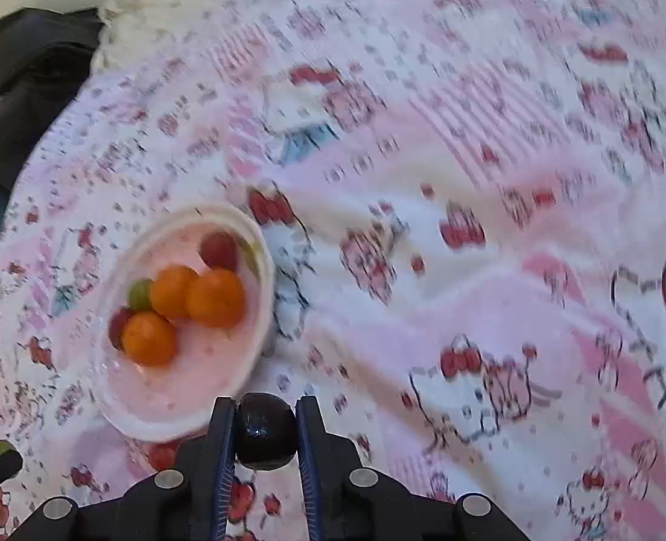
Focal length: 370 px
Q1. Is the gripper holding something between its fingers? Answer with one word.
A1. Yes

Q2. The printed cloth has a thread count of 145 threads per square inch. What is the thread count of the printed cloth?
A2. The printed cloth has a thread count of 145 threads per square inch.

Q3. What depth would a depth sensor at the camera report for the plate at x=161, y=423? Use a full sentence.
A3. The plate at x=161, y=423 lies at roughly 23 cm from the camera.

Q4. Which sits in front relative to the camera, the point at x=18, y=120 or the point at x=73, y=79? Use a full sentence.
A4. Measured from the camera, the closer of the point at x=18, y=120 and the point at x=73, y=79 is the point at x=18, y=120.

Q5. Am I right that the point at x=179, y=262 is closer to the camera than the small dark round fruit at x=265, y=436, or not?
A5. no

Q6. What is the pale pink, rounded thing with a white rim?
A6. It is a plate with small fruits or fruit-like items on it.

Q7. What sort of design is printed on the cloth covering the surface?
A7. The cloth is printed with cartoon Hello Kitty characters, red bows and pink striped patches.

